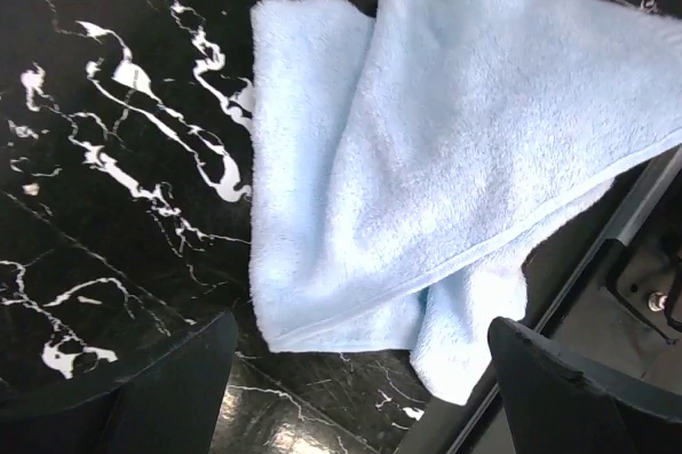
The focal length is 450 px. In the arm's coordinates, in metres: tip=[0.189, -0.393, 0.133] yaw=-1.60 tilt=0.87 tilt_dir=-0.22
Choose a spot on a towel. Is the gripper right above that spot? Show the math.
Towel: pixel (430, 136)
Where the gripper would land: (326, 305)
Error right in the image ≈ 0.044 m
Error up in the image ≈ 0.083 m
Image right, in the arm's axes = (cos(yaw), sin(yaw)) = (cos(-1.60), sin(-1.60)) = (-0.029, -1.000)
Image up, in the arm's axes = (-sin(yaw), cos(yaw)) = (1.000, -0.029)
Move = error right × image right + error up × image up = 0.044 × (-0.029, -1.000) + 0.083 × (1.000, -0.029) = (0.082, -0.046) m
Goal = tip + move = (0.189, -0.393) + (0.082, -0.046) = (0.271, -0.439) m
Length of the move = √(0.082² + (-0.046)²) = 0.094 m
Lined up (within 0.02 m)? 0.094 ≥ 0.02, so no
